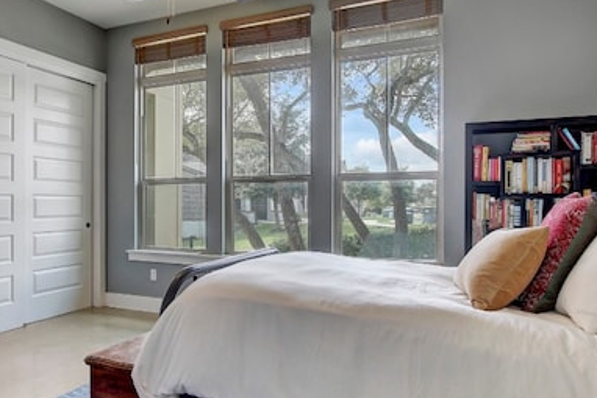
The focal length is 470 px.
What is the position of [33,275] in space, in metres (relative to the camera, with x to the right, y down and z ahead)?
(-2.40, 0.69, 3.96)

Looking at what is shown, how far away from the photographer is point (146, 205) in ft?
15.2

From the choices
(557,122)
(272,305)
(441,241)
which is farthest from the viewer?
(441,241)

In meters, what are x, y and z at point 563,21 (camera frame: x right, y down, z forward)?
(1.72, -1.19, 3.37)

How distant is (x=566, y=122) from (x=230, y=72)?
261 cm

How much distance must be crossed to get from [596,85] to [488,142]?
2.32ft

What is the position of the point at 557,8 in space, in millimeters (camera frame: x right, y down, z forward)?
(1692, -1276, 3384)

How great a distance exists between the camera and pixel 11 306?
3.75 meters

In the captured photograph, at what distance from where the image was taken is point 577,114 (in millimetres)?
3341

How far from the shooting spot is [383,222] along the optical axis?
152 inches

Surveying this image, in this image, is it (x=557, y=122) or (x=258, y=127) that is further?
(x=258, y=127)

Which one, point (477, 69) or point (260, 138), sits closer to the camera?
point (477, 69)

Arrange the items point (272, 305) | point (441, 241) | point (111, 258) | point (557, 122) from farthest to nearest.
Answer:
1. point (111, 258)
2. point (441, 241)
3. point (557, 122)
4. point (272, 305)

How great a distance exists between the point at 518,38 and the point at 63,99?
3.84m

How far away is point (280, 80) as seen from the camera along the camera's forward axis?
13.6ft

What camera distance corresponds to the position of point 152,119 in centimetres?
463

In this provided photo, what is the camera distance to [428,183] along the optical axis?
3730mm

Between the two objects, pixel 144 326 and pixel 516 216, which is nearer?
pixel 516 216

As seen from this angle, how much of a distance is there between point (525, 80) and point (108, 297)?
4165mm

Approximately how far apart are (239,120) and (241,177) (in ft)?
1.71

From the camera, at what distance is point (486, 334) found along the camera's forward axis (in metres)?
1.40

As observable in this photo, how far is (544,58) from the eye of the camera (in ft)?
11.2

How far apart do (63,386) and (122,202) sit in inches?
90.5
